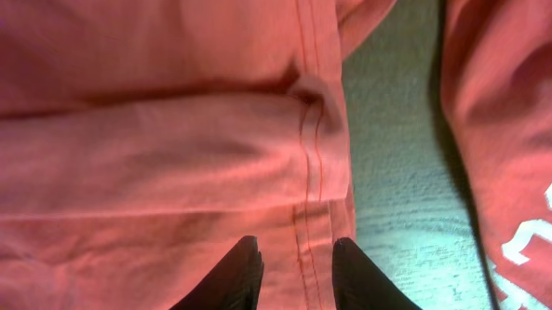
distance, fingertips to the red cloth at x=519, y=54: 0.142 m
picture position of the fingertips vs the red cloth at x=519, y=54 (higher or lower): lower
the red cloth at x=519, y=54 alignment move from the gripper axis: right: 0.108 m; up: 0.050 m
